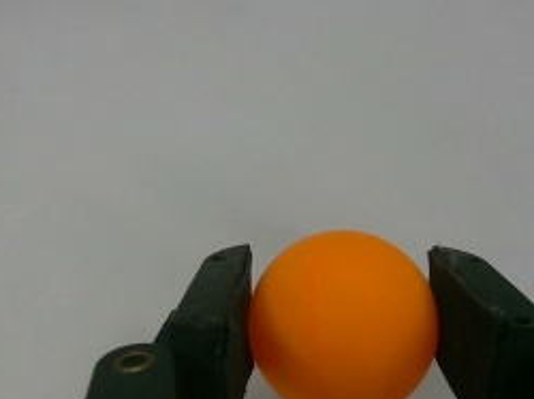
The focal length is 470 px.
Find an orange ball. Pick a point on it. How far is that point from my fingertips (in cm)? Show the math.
Where the fingertips would meet: at (339, 291), depth ≈ 11.2 cm
Orange ball: at (342, 304), depth ≈ 8.0 cm
Ahead = object depth - fingertip depth = 8.0 - 11.2 = -3.2 cm
Right of the fingertips ≈ -0.2 cm
Down from the fingertips ≈ 0.0 cm
Distance = √(ahead² + right² + down²) = √((-3.2)² + (-0.2)² + 0.0²) = 3.2 cm
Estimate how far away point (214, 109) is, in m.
0.187
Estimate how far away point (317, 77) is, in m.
0.201
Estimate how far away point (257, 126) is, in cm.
18.4
